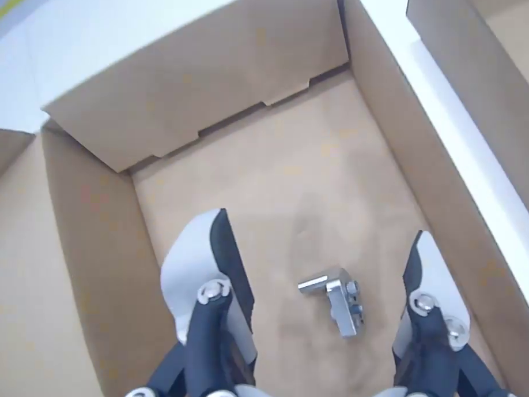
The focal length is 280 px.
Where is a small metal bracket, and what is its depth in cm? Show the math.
Pixel: (338, 299)
Opposite edges: (319, 277), (363, 324)
Apparent size = √((363 − 319)² + (324 − 277)²) = 64 px
Physical size ≈ 4.2 cm
Distance from the camera = focal length × physical size / apparent size = 280 × 4.2 / 64 = 18.4 cm
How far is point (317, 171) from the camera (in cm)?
20.0
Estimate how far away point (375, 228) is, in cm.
18.9
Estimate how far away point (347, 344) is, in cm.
18.3
